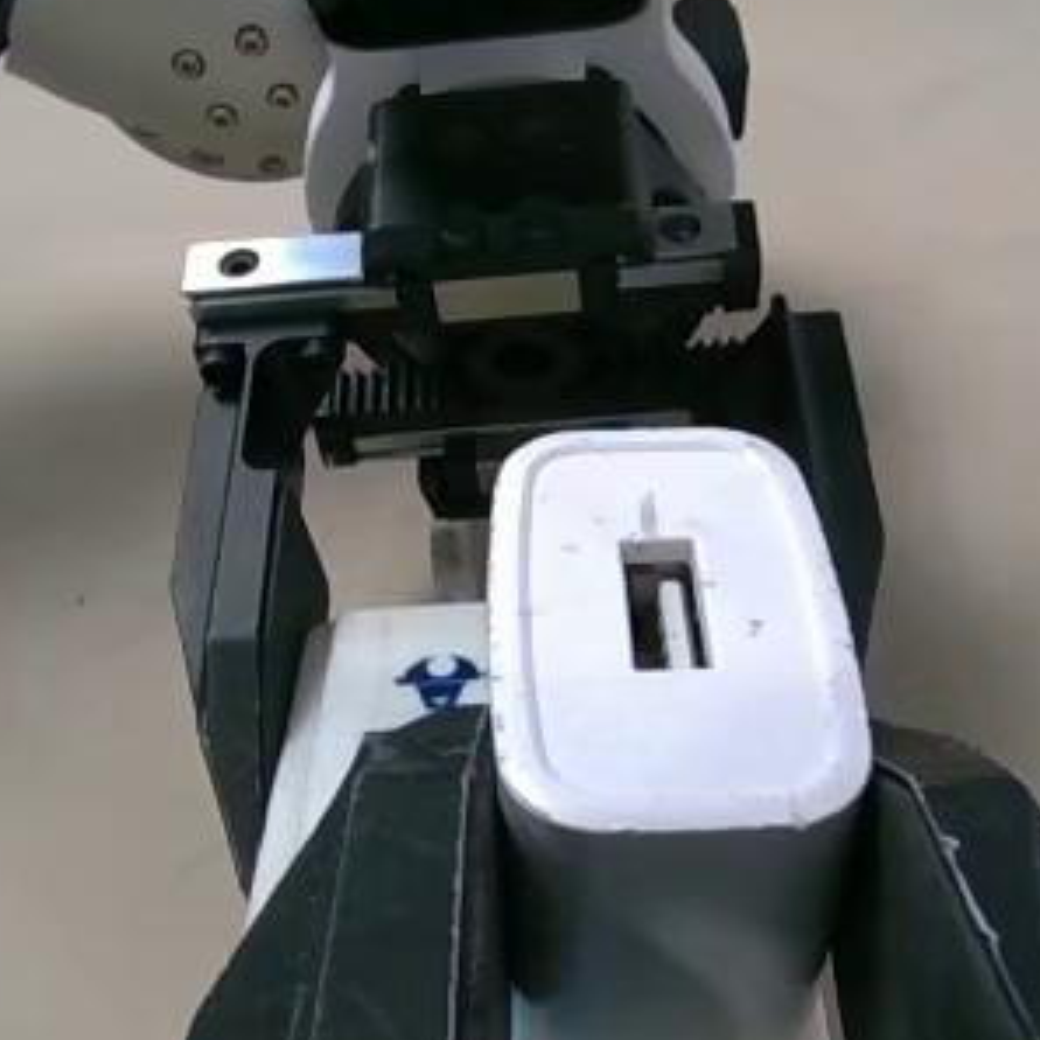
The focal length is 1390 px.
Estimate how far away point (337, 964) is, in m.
0.066
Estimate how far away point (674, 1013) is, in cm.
9.2
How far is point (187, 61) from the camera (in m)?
0.236
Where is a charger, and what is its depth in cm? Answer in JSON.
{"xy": [681, 737], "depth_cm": 8.3}
